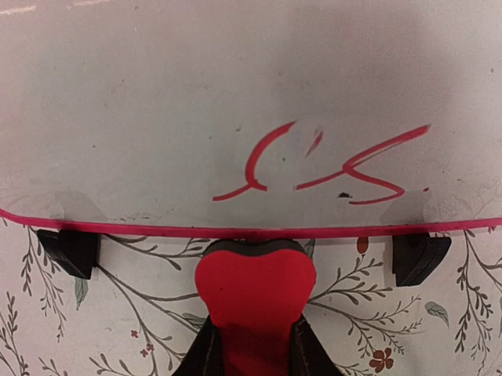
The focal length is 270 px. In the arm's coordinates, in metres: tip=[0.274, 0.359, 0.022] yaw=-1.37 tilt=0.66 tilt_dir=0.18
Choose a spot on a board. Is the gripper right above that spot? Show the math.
Board: pixel (158, 94)
Going straight down, the gripper lands at: (255, 323)
Error right in the picture ≈ -0.021 m
Error up in the picture ≈ 0.062 m
Picture right, in the arm's axes = (cos(yaw), sin(yaw)) = (cos(-1.37), sin(-1.37)) = (0.199, -0.980)
Picture up, in the arm's axes = (-sin(yaw), cos(yaw)) = (0.980, 0.199)
Move = error right × picture right + error up × picture up = -0.021 × (0.199, -0.980) + 0.062 × (0.980, 0.199) = (0.057, 0.033) m
Goal = tip + move = (0.274, 0.359) + (0.057, 0.033) = (0.331, 0.392) m
Length of the move = √(0.057² + 0.033²) = 0.066 m
Lined up (within 0.02 m)? 0.066 ≥ 0.02, so no
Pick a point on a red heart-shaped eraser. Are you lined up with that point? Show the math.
Red heart-shaped eraser: pixel (255, 294)
Going straight down, the gripper lands at: (255, 323)
Error right in the picture ≈ 0.000 m
Error up in the picture ≈ 0.015 m
Picture right, in the arm's axes = (cos(yaw), sin(yaw)) = (cos(-1.37), sin(-1.37)) = (0.199, -0.980)
Picture up, in the arm's axes = (-sin(yaw), cos(yaw)) = (0.980, 0.199)
Move = error right × picture right + error up × picture up = 0.000 × (0.199, -0.980) + 0.015 × (0.980, 0.199) = (0.015, 0.003) m
Goal = tip + move = (0.274, 0.359) + (0.015, 0.003) = (0.289, 0.362) m
Length of the move = √(0.015² + 0.003²) = 0.015 m
Lined up (within 0.02 m)? 0.015 < 0.02, so yes
